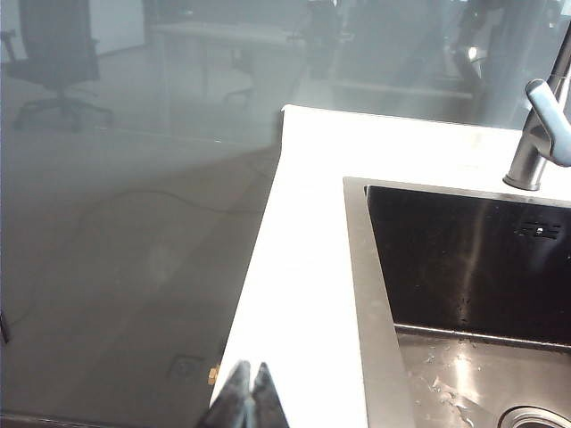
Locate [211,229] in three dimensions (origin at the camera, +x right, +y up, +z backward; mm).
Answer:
(-139, -25, -694)

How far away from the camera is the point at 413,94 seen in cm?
58.7

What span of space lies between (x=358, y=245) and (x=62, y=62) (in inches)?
20.61

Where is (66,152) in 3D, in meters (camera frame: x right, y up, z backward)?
(-0.363, 0.100, -0.652)

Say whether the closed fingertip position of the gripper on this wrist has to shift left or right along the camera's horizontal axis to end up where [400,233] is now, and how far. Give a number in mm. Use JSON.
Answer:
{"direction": "right", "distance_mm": 145}

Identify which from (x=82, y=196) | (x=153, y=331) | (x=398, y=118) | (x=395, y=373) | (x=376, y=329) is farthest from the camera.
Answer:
(x=153, y=331)

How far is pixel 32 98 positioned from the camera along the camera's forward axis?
0.614 m

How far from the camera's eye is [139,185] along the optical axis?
66.9 cm

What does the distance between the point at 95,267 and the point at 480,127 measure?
2.255ft

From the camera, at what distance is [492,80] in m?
0.569

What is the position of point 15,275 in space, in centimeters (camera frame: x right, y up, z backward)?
(-52.4, -11.5, -76.8)

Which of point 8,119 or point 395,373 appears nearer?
point 395,373

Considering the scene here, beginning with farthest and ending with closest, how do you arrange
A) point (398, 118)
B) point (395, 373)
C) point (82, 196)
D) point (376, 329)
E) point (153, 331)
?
point (153, 331), point (82, 196), point (398, 118), point (376, 329), point (395, 373)

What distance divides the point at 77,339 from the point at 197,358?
0.246 meters

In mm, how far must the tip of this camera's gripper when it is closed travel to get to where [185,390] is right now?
855

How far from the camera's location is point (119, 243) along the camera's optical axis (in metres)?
0.717

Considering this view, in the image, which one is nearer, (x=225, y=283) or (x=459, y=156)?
(x=459, y=156)

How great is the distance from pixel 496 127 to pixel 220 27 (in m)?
0.421

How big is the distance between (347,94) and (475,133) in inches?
7.63

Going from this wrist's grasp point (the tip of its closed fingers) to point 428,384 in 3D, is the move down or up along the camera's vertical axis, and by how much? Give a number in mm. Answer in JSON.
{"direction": "down", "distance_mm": 169}

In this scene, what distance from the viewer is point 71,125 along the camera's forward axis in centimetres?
63.0

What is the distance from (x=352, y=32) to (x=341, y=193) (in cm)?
24.7

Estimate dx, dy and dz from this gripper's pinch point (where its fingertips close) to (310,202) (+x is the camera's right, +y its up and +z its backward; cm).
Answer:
(2.7, 5.1, -33.3)

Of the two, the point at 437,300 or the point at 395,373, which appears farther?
the point at 437,300

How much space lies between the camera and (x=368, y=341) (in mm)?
234

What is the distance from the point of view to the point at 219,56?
1.908ft

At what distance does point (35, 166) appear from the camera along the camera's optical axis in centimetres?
66.6
